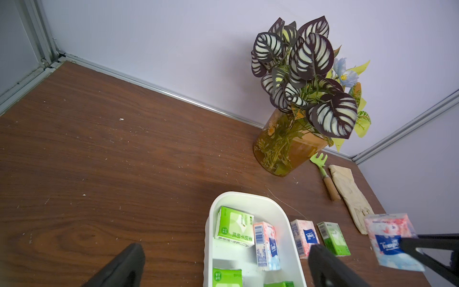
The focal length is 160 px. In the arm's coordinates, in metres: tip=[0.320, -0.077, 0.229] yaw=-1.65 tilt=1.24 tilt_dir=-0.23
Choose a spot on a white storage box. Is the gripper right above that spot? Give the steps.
White storage box: pixel (225, 255)
Spot straight below the gripper: below the picture
Error right in the picture ≈ 0.089 m
Error up in the picture ≈ 0.047 m
Picture right, in the arm's axes = (cos(yaw), sin(yaw)) = (cos(-1.65), sin(-1.65)) = (-0.079, -0.997)
Picture up, in the arm's axes = (-sin(yaw), cos(yaw)) = (0.997, -0.079)
Move = error right * picture right + error up * picture up = 0.089 * (-0.079, -0.997) + 0.047 * (0.997, -0.079) = (0.040, -0.092) m
Goal = tip + move = (0.320, -0.077) + (0.040, -0.092) = (0.360, -0.169) m
Length of the move = sqrt(0.040^2 + (-0.092)^2) = 0.100 m
Lined up (within 0.02 m)? 0.100 >= 0.02, so no
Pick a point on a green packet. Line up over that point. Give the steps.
Green packet: pixel (225, 276)
Spot straight below the gripper: below the picture
Error right in the picture ≈ 0.076 m
Error up in the picture ≈ 0.013 m
Picture right, in the arm's axes = (cos(yaw), sin(yaw)) = (cos(-1.65), sin(-1.65)) = (-0.079, -0.997)
Picture up, in the arm's axes = (-sin(yaw), cos(yaw)) = (0.997, -0.079)
Move = error right * picture right + error up * picture up = 0.076 * (-0.079, -0.997) + 0.013 * (0.997, -0.079) = (0.007, -0.077) m
Goal = tip + move = (0.320, -0.077) + (0.007, -0.077) = (0.327, -0.154) m
Length of the move = sqrt(0.007^2 + (-0.077)^2) = 0.077 m
Lined up already (within 0.02 m)? 0.077 >= 0.02, so no
